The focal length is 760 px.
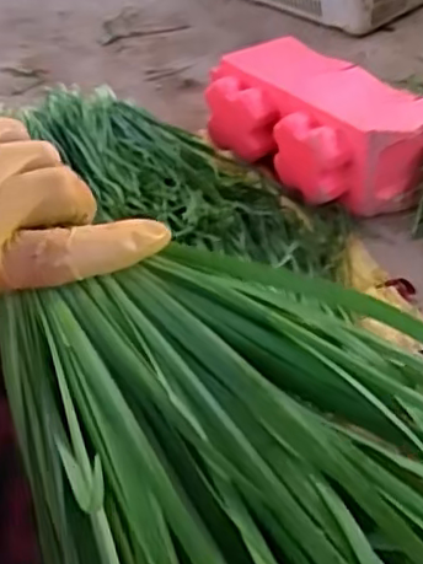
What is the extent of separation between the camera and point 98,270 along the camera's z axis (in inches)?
12.39

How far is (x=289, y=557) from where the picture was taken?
10.58 inches

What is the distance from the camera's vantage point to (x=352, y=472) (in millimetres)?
277

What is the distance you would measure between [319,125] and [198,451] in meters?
0.819

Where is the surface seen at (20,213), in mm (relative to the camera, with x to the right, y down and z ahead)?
(-76, -29, 316)

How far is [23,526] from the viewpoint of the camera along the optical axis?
0.365m

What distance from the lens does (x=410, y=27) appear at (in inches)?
62.45

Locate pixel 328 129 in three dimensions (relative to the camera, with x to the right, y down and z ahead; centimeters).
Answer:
(16.2, -21.1, 102.7)

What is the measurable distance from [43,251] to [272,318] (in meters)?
0.094

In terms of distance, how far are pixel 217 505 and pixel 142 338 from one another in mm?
69

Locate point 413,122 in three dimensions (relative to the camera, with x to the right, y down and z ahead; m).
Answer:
(0.291, -0.231, 1.057)

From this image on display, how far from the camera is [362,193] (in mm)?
1067

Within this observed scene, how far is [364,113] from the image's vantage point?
1097 millimetres

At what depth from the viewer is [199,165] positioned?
41.61 inches

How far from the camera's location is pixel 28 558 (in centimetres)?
36.5

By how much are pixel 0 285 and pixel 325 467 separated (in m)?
0.144

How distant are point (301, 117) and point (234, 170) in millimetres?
126

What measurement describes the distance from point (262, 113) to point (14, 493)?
2.751ft
